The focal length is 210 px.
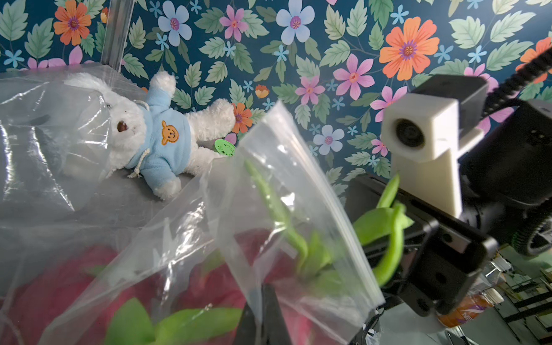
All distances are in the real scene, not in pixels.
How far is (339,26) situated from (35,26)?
607 millimetres

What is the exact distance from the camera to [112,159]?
310 mm

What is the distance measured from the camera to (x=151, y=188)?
1.159 ft

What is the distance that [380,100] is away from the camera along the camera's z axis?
22.63 inches

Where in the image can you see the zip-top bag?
[287, 187]

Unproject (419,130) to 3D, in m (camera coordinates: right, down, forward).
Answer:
(0.080, -0.022, 0.124)

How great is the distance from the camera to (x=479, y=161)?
173mm

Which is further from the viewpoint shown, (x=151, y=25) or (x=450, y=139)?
(x=151, y=25)

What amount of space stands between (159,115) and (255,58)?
0.303 m

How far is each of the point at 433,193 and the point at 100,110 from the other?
0.936 feet

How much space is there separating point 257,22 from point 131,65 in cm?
37.5

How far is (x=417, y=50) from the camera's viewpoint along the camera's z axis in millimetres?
519

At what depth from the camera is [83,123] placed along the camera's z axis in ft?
0.585

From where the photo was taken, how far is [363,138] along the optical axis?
62.5cm

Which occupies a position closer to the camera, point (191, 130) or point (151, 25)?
point (191, 130)

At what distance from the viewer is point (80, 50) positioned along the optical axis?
466 mm

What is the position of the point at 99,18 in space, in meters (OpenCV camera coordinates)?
(-0.413, -0.336, 0.472)

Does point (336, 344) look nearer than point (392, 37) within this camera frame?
Yes
